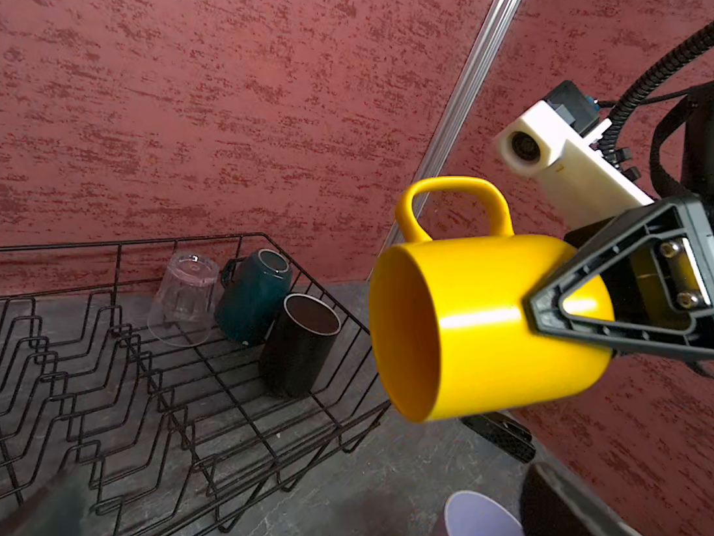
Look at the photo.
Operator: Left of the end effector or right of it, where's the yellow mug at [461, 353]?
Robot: Pretty sure it's right.
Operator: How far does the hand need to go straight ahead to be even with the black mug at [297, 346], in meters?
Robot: 0.365 meters.
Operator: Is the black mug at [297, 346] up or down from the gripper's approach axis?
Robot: It's down in the gripper's frame.
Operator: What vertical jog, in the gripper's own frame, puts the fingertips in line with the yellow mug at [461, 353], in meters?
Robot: You'd move 0.033 meters down.
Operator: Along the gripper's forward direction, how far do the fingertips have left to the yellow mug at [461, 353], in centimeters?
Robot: 8.0 centimeters.
